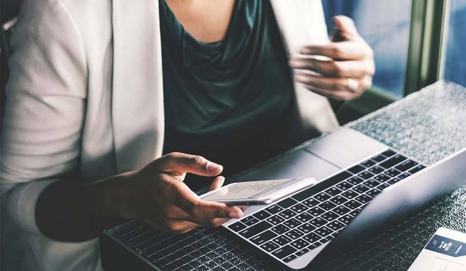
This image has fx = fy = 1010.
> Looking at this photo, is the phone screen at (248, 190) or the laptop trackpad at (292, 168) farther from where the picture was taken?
laptop trackpad
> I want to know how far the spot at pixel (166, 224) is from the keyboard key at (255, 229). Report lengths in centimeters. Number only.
10.3
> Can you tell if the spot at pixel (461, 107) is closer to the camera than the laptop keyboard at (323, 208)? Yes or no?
No.
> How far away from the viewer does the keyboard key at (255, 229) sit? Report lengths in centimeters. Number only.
116.4
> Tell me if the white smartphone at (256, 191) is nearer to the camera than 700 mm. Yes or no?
No.
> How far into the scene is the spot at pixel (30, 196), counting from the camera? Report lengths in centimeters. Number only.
127.9
